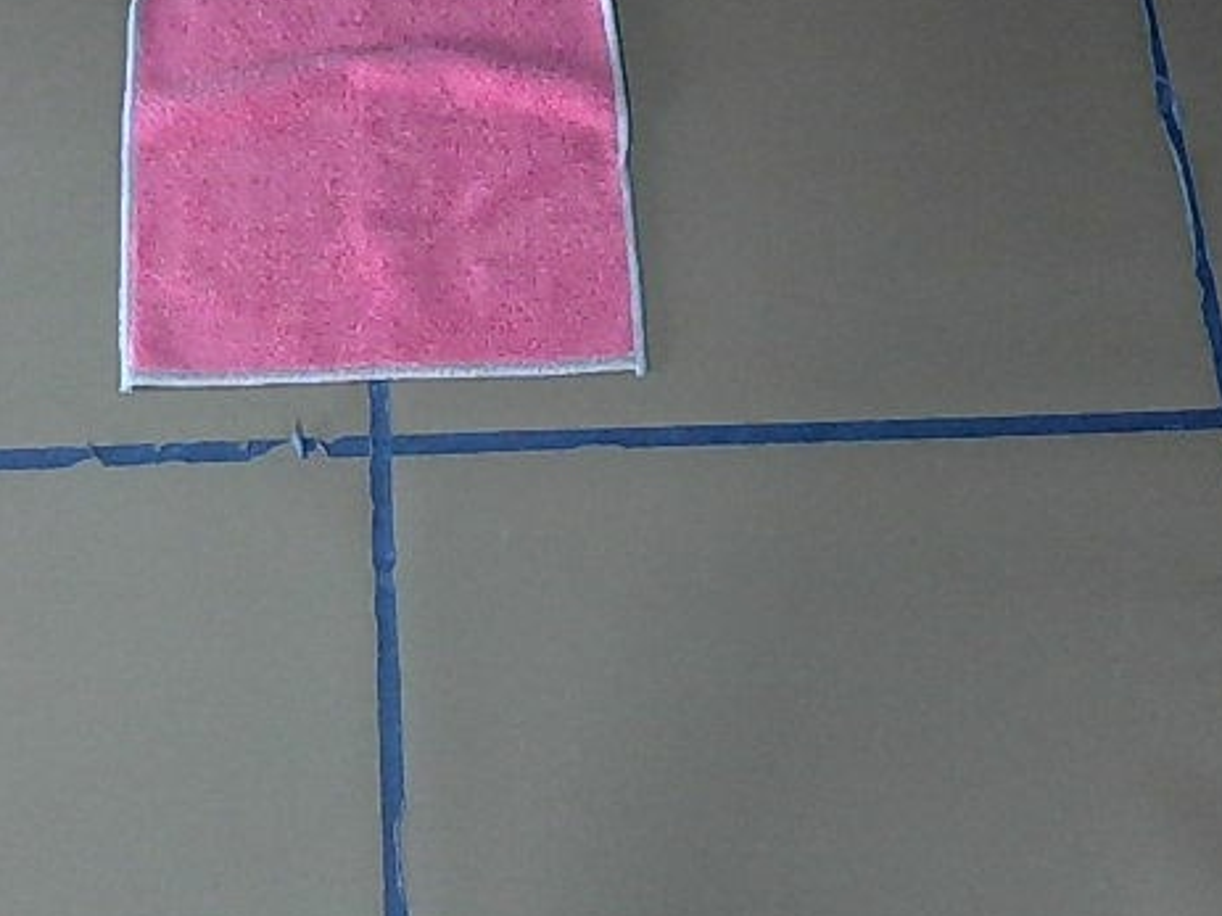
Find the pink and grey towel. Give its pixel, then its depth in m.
(344, 159), 0.888 m
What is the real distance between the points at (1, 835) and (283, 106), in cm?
35.6
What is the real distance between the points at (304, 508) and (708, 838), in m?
0.23
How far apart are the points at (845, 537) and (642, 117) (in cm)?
23.0
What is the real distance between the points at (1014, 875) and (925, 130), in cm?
35.4
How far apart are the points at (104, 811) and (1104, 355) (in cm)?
50.2
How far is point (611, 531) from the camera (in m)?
0.82
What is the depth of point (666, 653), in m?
0.80
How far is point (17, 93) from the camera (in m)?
0.90
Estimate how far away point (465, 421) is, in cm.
84.0
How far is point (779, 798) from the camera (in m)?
0.78
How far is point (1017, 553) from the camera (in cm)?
82.4
